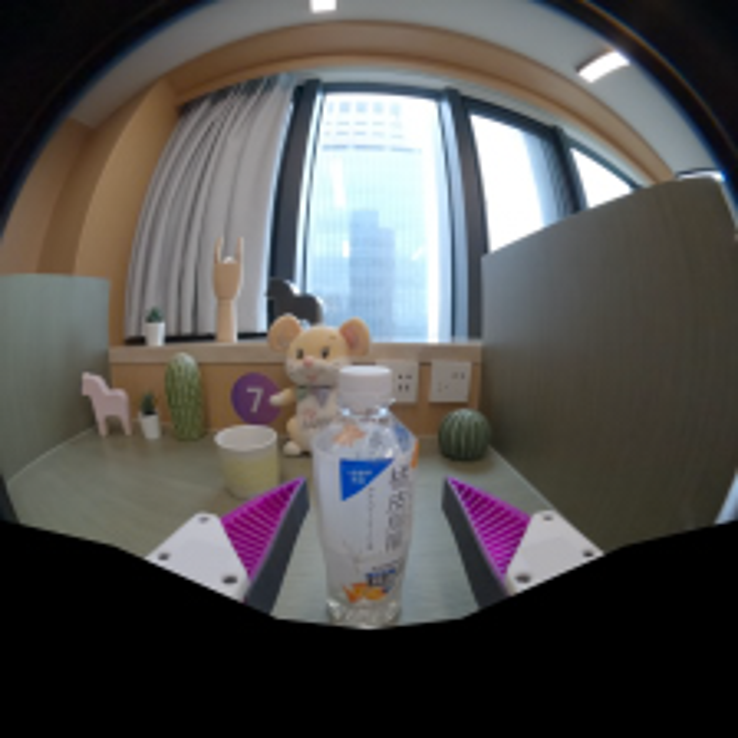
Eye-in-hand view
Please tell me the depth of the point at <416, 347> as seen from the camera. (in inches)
Approximately 23.4 inches.
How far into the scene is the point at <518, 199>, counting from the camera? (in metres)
Its depth is about 1.166 metres.
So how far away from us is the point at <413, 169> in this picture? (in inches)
I'd say 44.2 inches.
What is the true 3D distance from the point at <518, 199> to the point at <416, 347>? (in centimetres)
Roughly 122.6 centimetres.
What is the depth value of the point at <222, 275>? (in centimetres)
The depth is 63.6 centimetres.
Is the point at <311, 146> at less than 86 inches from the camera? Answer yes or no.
yes
